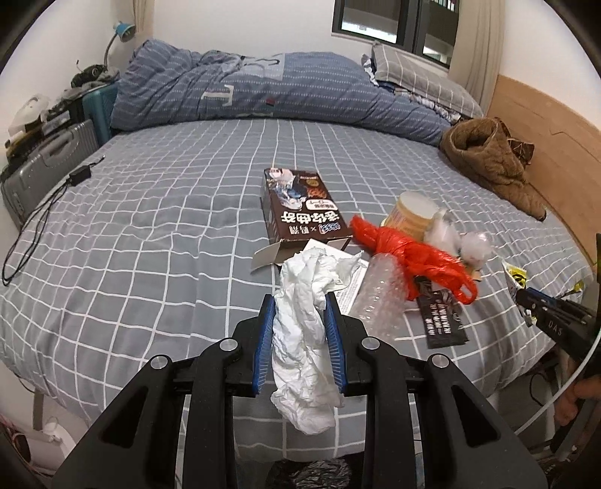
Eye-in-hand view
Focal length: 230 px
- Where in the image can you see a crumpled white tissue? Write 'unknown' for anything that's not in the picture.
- 306,339
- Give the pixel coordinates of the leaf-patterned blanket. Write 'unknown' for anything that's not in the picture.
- unknown
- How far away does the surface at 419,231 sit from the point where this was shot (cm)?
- 28.2 centimetres.
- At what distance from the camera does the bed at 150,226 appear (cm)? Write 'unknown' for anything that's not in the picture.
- 30.6 centimetres.
